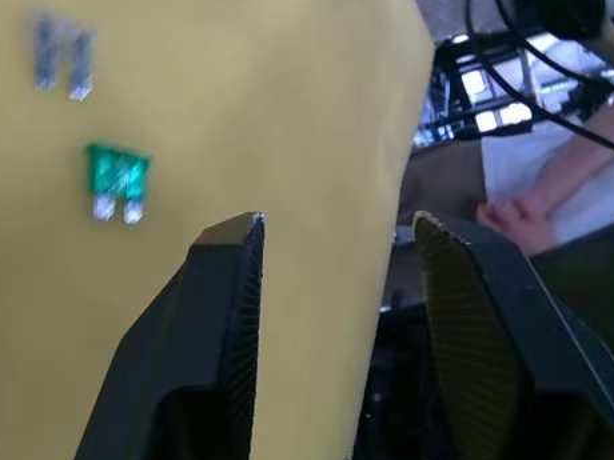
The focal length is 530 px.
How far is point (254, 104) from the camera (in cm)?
22.0
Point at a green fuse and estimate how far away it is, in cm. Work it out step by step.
Location: (118, 178)
Edges: (109, 219), (119, 150)
Span in the image = √((119 - 109)² + (219 - 150)²) = 70 px
True span ≈ 1.9 cm
Depth = focal length · true span / span in the image = 530 · 1.9 / 70 = 14.4 cm
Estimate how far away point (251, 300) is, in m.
0.077
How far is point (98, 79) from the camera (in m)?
0.151
